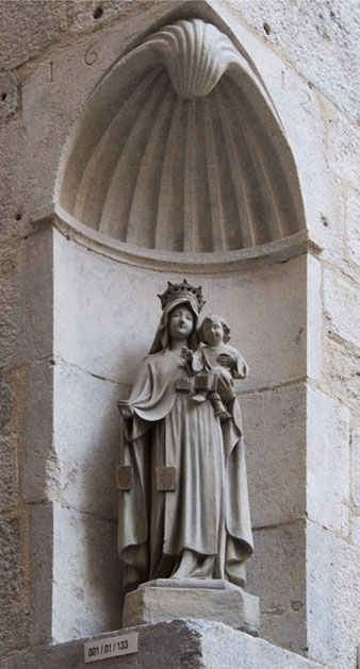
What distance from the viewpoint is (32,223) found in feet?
32.6

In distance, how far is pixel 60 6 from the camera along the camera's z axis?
1062cm

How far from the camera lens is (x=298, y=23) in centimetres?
1097

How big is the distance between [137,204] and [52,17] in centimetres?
78

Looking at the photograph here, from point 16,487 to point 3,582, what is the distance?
343 millimetres

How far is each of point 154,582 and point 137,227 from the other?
6.66 feet

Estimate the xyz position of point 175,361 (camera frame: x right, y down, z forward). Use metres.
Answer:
(-0.02, 0.09, 9.66)

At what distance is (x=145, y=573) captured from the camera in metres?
9.30

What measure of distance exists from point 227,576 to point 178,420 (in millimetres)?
544

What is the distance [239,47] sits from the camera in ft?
33.5

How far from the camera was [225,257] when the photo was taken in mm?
10572

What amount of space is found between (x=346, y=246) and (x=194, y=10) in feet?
3.83

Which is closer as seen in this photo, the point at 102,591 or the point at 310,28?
the point at 102,591

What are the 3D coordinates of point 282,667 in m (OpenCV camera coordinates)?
(0.31, 1.01, 8.64)

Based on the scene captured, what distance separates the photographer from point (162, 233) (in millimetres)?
10642

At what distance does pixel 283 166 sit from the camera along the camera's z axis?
1033 cm

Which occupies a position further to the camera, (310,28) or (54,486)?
(310,28)

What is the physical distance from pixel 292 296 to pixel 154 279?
597 millimetres

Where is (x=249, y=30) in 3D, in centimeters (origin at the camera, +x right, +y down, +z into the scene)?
(26, -112, 1046)

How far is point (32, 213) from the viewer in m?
9.99
